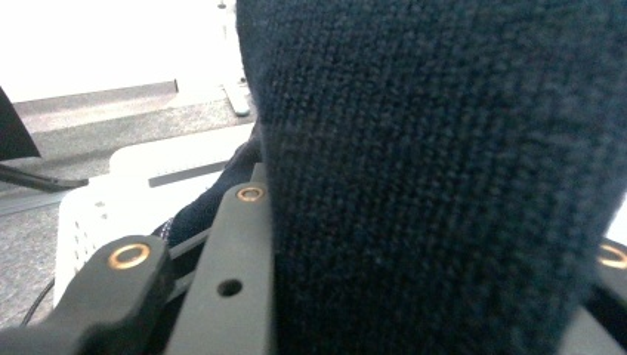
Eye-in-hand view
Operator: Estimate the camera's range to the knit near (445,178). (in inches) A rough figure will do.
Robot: 2
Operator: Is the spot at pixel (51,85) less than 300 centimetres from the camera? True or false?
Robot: true
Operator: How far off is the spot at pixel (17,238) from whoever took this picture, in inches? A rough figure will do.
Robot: 40
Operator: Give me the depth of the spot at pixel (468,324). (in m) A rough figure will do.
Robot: 0.05
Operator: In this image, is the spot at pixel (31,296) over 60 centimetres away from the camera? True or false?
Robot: true
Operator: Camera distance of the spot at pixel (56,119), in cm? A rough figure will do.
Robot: 141
